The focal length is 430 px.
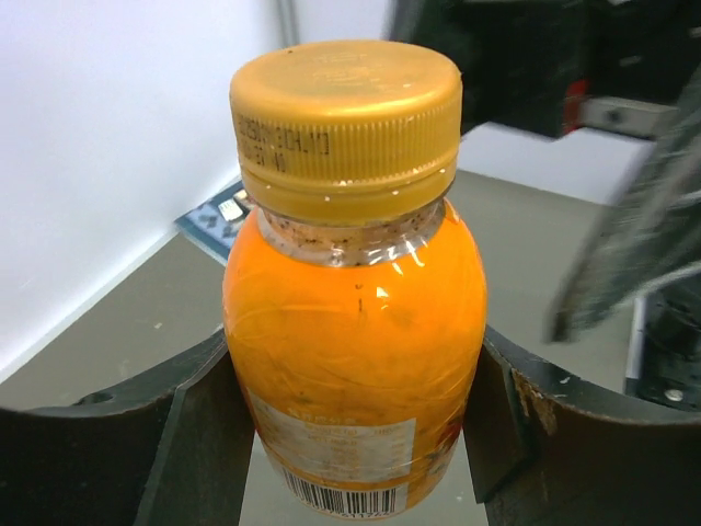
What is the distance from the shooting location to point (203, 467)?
88 millimetres

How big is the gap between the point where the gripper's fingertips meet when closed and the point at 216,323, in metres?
0.500

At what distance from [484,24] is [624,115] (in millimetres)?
59

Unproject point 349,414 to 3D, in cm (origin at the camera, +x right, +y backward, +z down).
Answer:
(-0.1, -8.1, 2.9)

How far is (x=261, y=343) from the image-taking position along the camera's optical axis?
0.080 m

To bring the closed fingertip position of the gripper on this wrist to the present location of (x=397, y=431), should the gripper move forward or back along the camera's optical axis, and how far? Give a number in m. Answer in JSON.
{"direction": "back", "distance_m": 0.063}

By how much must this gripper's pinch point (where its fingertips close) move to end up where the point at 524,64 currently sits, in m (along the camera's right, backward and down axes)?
(0.060, -0.005, -0.092)

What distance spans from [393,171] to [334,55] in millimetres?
27

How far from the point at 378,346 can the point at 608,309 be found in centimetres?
5.5

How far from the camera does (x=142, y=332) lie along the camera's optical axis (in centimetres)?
59.9

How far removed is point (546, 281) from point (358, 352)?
622 mm

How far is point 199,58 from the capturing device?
71.2cm

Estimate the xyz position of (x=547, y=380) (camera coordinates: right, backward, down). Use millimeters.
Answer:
(38, -85, 23)

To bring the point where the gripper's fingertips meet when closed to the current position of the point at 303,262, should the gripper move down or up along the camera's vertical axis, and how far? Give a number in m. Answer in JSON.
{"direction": "up", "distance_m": 0.019}

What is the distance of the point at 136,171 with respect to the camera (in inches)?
26.44

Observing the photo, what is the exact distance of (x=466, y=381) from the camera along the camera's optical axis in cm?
9.3

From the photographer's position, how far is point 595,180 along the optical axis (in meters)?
0.751

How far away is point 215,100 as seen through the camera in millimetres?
769

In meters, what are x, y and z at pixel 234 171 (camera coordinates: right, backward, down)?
(-0.247, -0.873, -0.188)

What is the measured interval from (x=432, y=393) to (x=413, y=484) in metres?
0.037

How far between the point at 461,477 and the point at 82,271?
60.0 cm

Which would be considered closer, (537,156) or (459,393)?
(459,393)

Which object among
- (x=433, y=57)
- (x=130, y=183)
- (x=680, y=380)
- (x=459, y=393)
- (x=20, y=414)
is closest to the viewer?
(x=20, y=414)

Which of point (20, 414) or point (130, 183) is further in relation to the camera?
point (130, 183)

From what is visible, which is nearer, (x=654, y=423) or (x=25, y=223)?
(x=654, y=423)

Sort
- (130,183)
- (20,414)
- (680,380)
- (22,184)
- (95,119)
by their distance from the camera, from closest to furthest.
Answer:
1. (20,414)
2. (680,380)
3. (22,184)
4. (95,119)
5. (130,183)

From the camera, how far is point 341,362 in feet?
0.243
